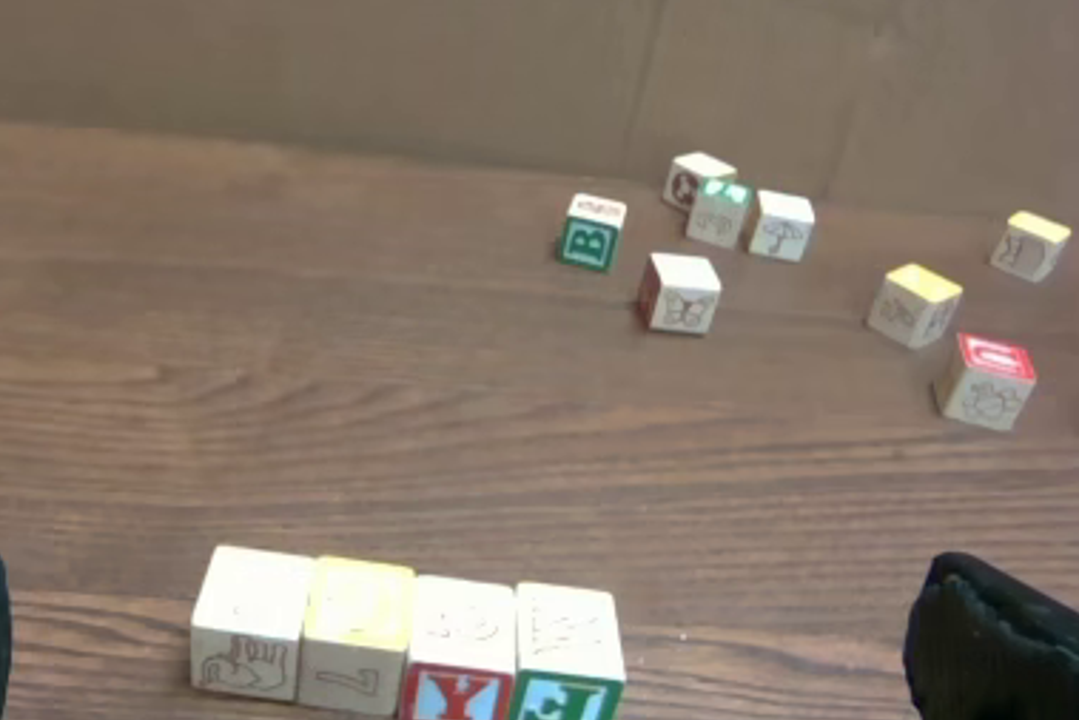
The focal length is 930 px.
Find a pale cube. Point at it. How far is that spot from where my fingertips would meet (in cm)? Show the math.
Where the fingertips would meet: pixel (412, 605), depth: about 9.5 cm
Pale cube: pixel (915, 303), depth: about 47.4 cm
Forward = object depth - fingertip depth = 47.4 - 9.5 = 37.9 cm
Right of the fingertips: about 25.5 cm
Down from the fingertips: about -2.1 cm
Total distance = sqrt(forward^2 + right^2 + down^2) = sqrt(37.9^2 + 25.5^2 + (-2.1)^2) = 45.7 cm
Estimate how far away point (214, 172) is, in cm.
57.1
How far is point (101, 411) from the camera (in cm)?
36.7
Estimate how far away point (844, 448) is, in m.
0.403
